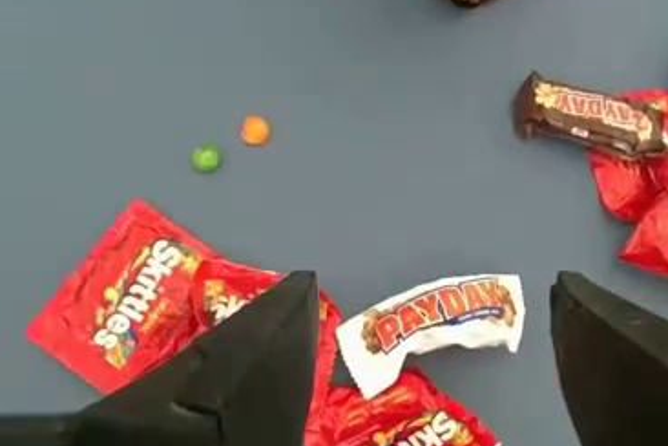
To tow the brown candy bar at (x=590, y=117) toward the nearer side edge of the picture, do you pull it right? -> yes
If the camera panned left, would the brown candy bar's distance from the centre of the view grow? -> yes
